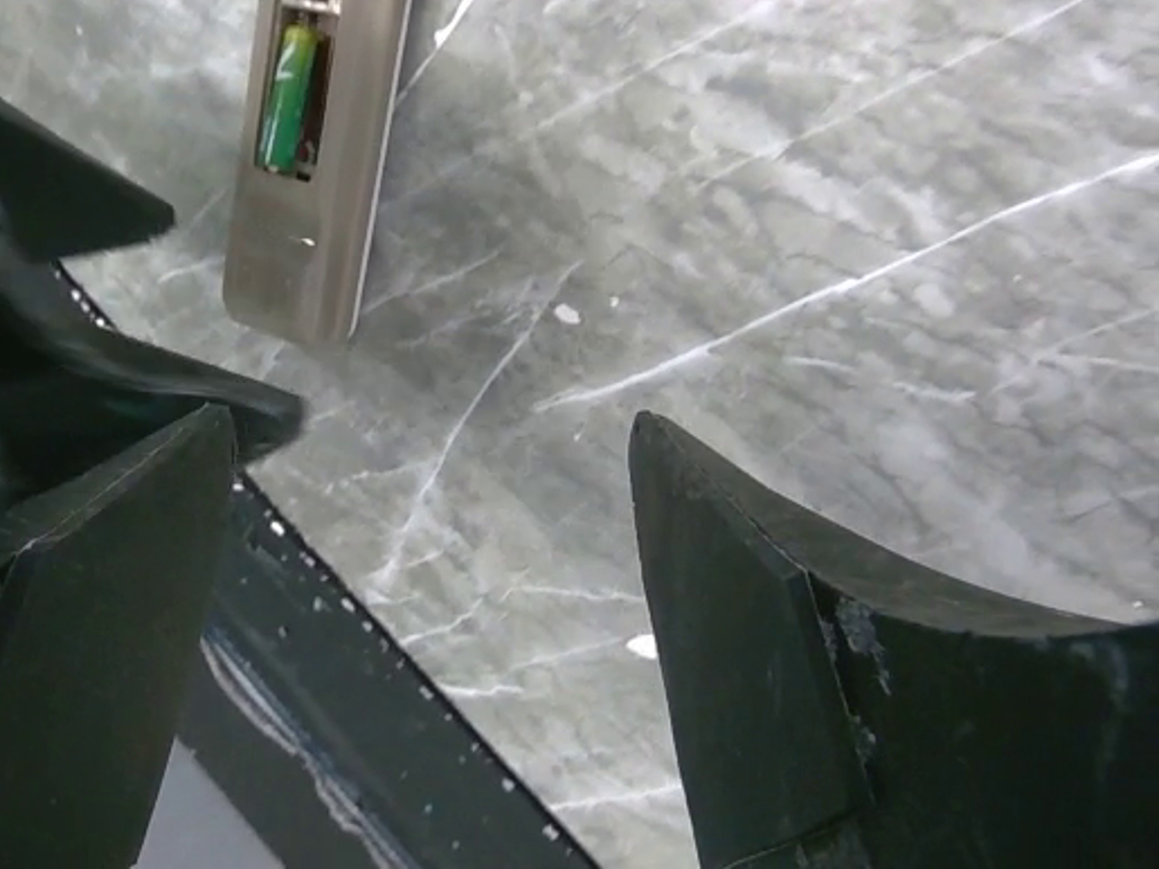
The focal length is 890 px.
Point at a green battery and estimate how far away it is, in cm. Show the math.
Position in the image: (286, 113)
Edge pixels: (275, 168), (302, 25)
Apparent size = √((302 - 275)² + (168 - 25)²) = 146 px
Actual size ≈ 4.4 cm
Distance = focal length × actual size / apparent size = 890 × 4.4 / 146 = 26.8 cm
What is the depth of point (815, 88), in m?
0.228
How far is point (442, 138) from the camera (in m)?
0.276
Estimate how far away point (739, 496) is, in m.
0.103
